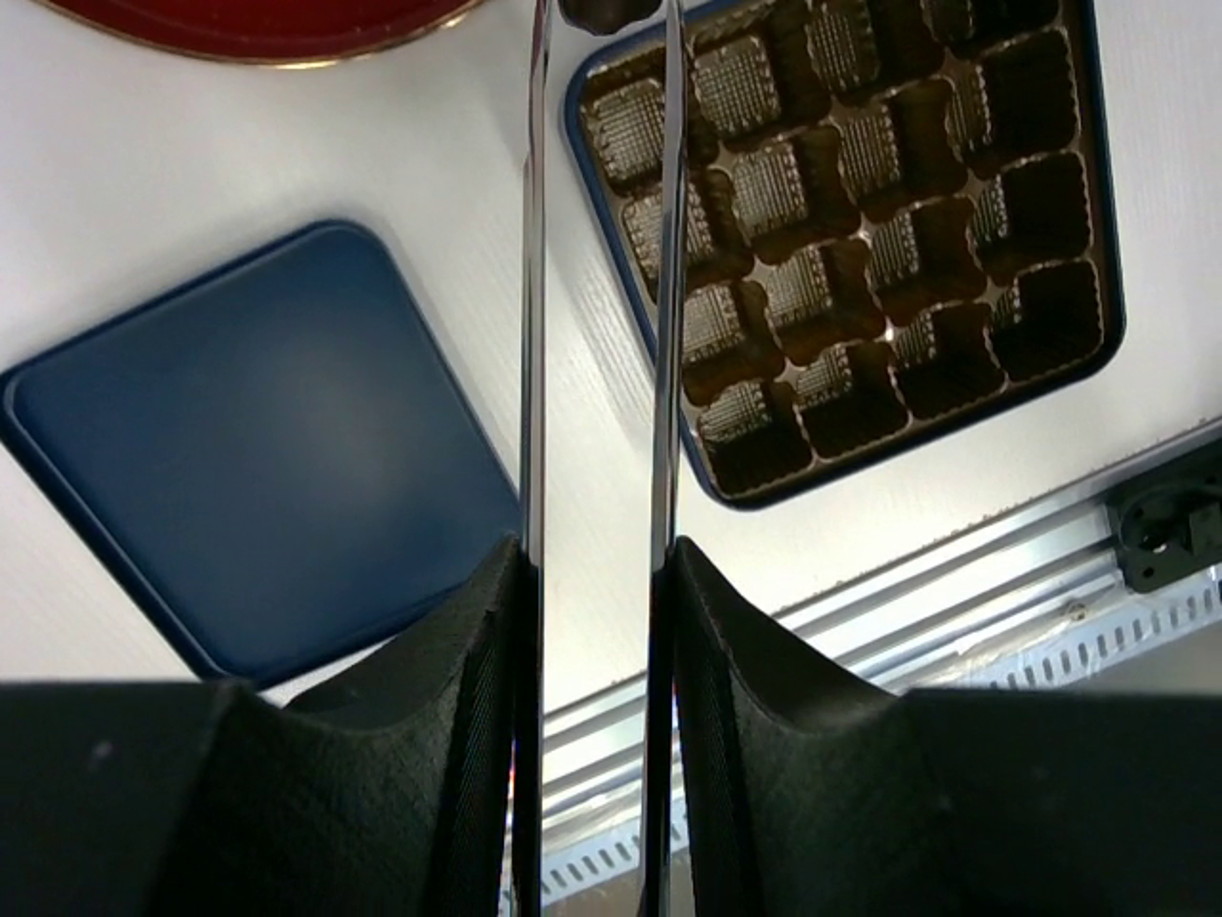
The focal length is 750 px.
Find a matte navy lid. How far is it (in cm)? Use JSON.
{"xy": [260, 440], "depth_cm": 33.8}
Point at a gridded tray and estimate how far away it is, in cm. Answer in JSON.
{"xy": [902, 249], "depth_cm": 32.9}
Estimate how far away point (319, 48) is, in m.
0.27
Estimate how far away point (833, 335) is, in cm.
31.2
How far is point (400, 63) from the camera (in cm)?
28.8
